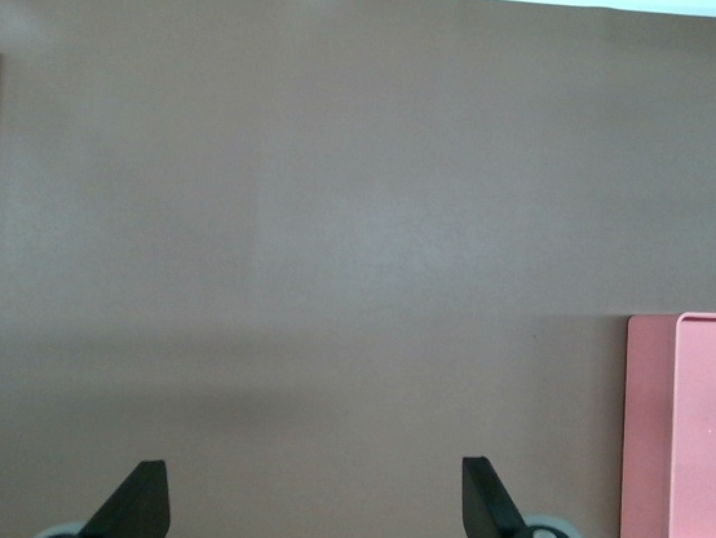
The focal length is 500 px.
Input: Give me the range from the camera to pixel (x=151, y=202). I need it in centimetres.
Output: approximately 59.9 centimetres
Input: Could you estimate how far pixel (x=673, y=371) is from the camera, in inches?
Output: approximately 21.3 inches
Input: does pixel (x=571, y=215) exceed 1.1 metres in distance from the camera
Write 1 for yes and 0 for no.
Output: 0
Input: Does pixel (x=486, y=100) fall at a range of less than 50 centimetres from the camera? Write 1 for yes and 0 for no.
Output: 0
